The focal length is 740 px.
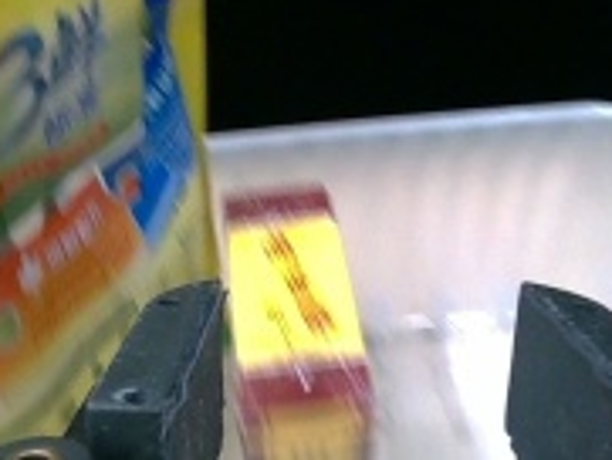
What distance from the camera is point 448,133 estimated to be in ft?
0.77

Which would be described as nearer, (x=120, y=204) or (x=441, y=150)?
(x=120, y=204)

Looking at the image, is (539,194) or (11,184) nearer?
(11,184)

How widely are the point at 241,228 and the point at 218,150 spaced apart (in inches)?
3.35

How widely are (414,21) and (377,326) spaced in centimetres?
70.7

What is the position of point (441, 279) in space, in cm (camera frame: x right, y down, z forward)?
(5.0, 1.9, 27.4)

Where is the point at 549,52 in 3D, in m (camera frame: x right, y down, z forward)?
(0.325, -0.236, 1.004)

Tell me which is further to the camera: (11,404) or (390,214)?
(390,214)

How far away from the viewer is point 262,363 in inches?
5.00

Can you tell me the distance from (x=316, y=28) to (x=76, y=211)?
761 millimetres

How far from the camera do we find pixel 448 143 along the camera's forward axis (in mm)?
237

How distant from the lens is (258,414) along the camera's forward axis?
12.6 cm

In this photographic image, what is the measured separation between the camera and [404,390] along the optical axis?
0.890 feet

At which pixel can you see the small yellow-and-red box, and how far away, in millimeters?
(299,421), 126 millimeters

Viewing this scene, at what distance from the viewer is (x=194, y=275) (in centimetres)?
21.7

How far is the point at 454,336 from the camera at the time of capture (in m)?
0.29

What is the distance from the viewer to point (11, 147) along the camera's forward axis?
13.5cm

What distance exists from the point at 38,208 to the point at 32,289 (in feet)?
0.06
